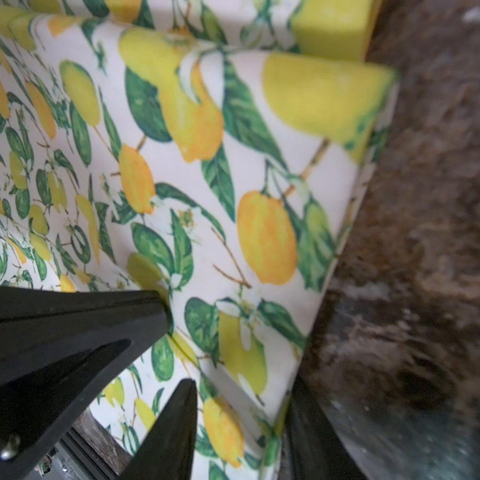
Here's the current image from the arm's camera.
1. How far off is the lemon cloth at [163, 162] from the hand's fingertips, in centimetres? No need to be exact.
It measures 8 centimetres.
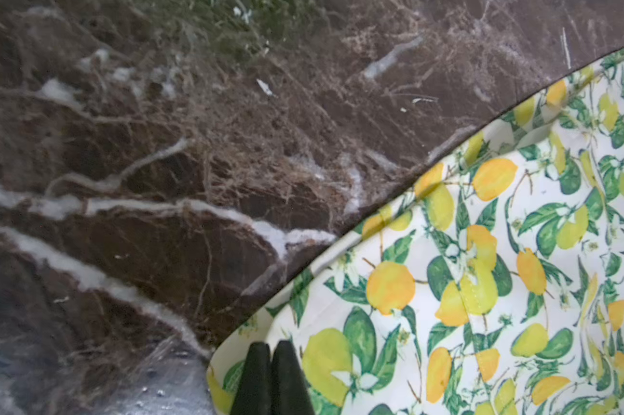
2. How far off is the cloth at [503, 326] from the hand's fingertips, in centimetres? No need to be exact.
It measures 14 centimetres.
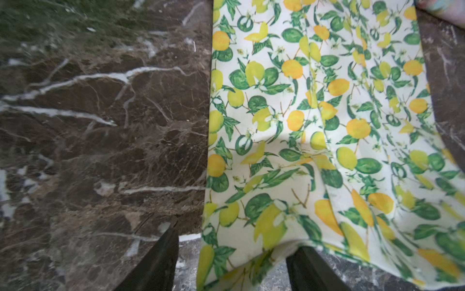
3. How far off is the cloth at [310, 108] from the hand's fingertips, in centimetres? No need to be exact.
It measures 15 centimetres.
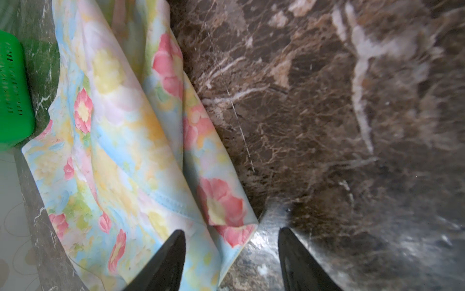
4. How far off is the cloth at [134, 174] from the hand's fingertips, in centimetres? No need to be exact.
It measures 7 centimetres.
